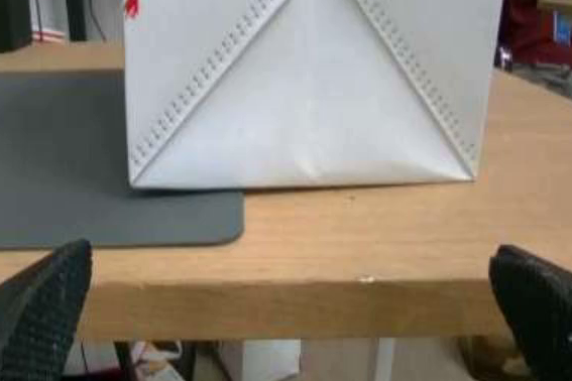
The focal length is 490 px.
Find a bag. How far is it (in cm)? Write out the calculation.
Position in the image: (312, 9)
Edges: (125, 29), (496, 29)
Size in the image = 496 - 125 = 371 px
Real size ≈ 19.4 cm
Depth = focal length × real size / size in the image = 490 × 19.4 / 371 = 25.6 cm
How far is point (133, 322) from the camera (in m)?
0.182
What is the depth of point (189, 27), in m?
0.234
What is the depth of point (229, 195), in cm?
25.0
